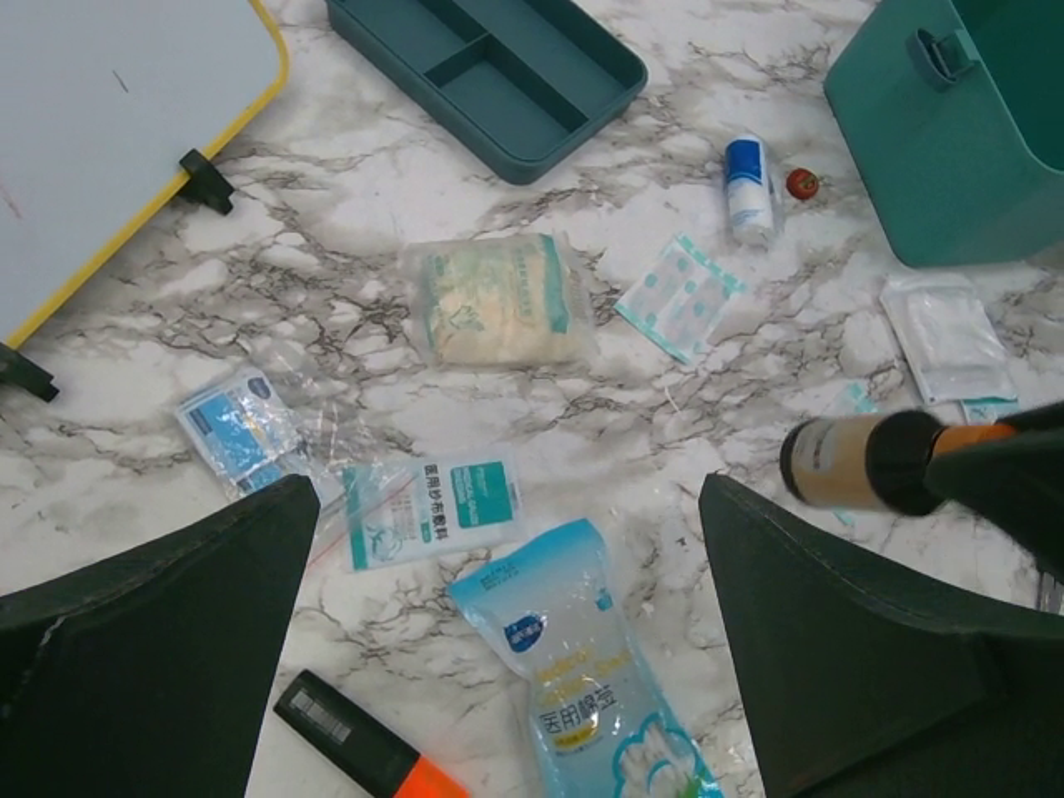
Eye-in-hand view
**How much jaw opening does the wrapped gauze roll seen at (494, 300) require? A rough figure will do.**
113 mm

**Distance of the wrapped gauze roll seen at (494, 300) from the lens? A rough figure will do.**
411 mm

**If you measured straight from the wrapped gauze roll seen at (494, 300) to the black-and-orange marker seen at (358, 740) with a ruler, what would you get? A rough figure will do.**
257 mm

